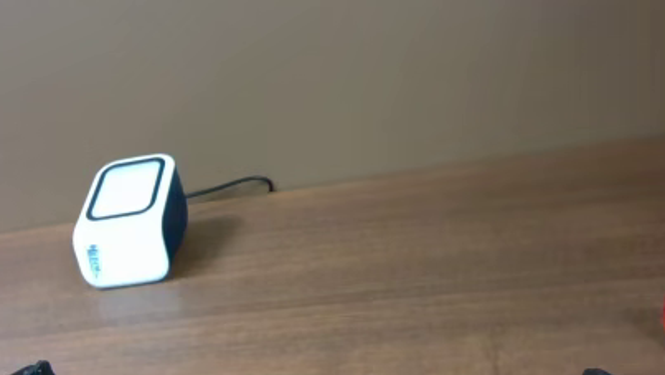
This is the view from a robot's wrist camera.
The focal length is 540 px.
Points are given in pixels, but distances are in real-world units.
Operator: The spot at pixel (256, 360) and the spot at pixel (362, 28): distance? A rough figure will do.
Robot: 0.36m.
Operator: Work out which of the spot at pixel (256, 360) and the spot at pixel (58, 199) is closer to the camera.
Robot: The spot at pixel (256, 360).
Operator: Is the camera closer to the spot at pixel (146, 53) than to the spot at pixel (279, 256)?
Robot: No.
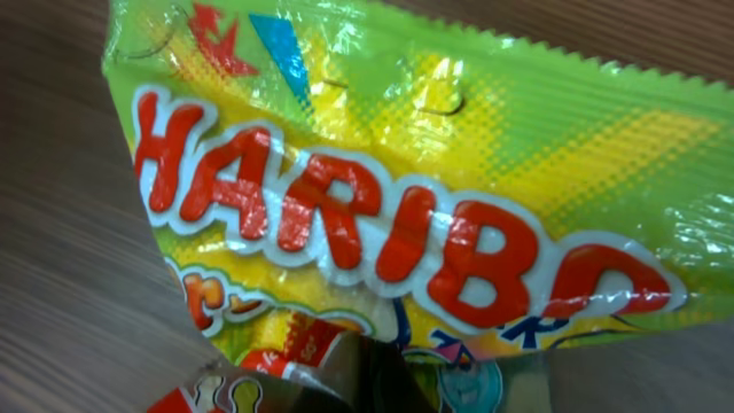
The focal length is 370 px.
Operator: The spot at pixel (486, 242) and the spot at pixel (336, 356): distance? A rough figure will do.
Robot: 0.04m.
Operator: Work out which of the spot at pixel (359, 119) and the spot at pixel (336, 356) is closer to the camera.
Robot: The spot at pixel (336, 356).
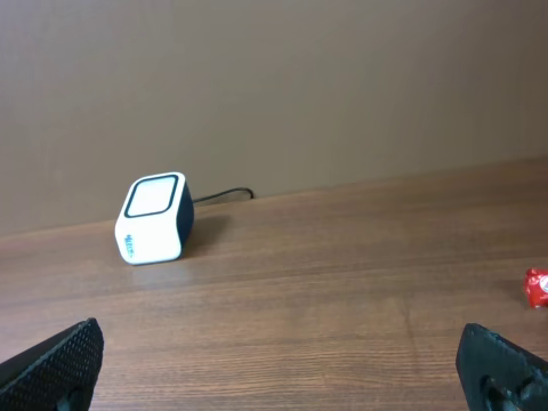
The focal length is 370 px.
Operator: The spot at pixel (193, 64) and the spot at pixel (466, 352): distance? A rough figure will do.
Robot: 0.56m.
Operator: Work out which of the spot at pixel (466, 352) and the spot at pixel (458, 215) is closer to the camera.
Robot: The spot at pixel (466, 352).
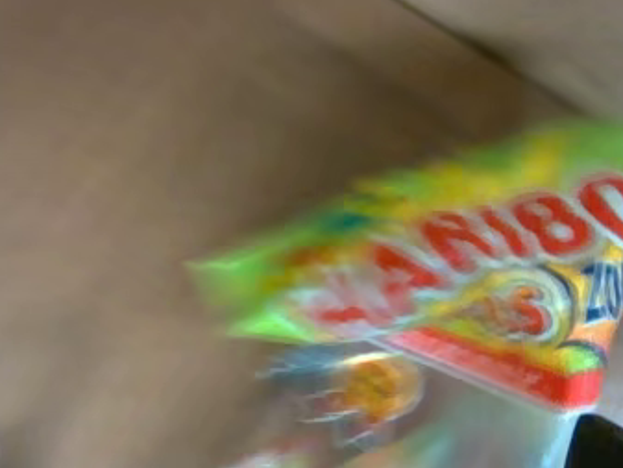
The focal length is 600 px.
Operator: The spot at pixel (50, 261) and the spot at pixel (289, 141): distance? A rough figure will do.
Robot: 0.09m.
